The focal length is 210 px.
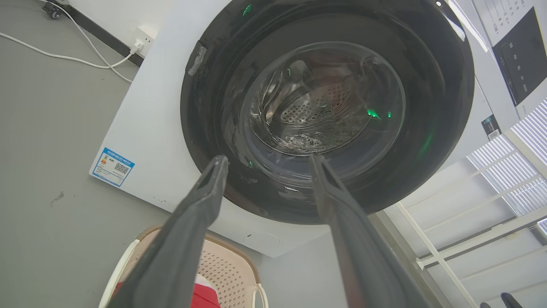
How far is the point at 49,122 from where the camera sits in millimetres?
539

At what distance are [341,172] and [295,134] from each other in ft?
0.457

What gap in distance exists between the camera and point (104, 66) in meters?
0.802

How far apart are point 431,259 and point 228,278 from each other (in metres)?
3.237

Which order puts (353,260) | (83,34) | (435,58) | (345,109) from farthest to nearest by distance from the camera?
(83,34) → (345,109) → (435,58) → (353,260)

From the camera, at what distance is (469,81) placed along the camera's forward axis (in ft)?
1.053

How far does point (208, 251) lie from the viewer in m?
0.503

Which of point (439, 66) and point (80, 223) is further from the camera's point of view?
point (80, 223)

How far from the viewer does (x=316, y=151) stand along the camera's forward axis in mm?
505

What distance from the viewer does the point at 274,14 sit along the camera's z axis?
284mm

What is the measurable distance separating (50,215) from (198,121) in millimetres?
400

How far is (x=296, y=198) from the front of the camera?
504 millimetres

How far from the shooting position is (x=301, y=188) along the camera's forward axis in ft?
1.639

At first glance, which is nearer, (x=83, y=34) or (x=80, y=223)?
(x=80, y=223)

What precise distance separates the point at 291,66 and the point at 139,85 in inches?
10.63

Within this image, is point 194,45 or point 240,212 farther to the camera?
point 240,212

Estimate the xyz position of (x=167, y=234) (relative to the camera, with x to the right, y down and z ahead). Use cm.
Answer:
(-3.3, 2.7, 6.5)

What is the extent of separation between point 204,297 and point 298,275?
44.6 centimetres

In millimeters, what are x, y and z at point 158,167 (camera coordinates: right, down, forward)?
(-264, 46, 482)

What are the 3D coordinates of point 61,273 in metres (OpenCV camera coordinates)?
(-0.413, 0.245, 0.382)

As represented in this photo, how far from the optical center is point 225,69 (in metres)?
0.327

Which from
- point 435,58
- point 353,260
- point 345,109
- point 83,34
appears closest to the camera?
point 353,260

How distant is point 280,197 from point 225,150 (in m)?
0.177
